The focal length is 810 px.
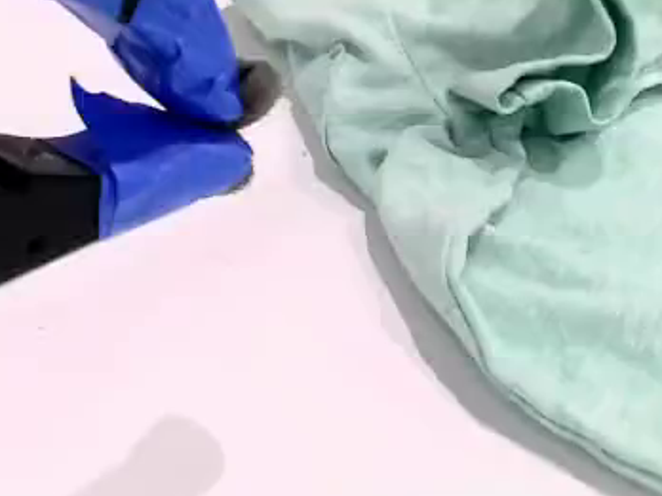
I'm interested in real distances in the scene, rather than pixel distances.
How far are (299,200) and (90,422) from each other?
74 mm

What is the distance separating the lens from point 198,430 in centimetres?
14.4

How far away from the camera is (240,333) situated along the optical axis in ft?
0.532

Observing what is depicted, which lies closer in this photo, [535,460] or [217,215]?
[535,460]

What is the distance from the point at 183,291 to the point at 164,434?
39 mm

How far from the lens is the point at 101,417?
0.150 meters

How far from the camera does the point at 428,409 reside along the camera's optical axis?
141 millimetres

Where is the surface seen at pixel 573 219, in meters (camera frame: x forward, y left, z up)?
(0.168, -0.049, 0.007)

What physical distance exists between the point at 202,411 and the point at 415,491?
0.040m

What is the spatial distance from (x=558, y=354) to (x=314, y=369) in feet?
0.139

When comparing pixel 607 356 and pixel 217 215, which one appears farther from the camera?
pixel 217 215

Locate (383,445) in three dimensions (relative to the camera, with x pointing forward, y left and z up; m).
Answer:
(0.137, -0.008, -0.034)

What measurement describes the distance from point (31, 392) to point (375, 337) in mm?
65

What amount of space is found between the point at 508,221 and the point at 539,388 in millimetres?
44

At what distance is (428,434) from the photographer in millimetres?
137

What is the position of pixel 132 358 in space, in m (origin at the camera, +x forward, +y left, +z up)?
(0.161, 0.038, -0.023)

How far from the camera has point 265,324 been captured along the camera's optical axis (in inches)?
6.42

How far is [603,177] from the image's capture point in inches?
6.94

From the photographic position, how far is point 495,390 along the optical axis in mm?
143

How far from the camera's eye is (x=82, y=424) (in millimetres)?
149
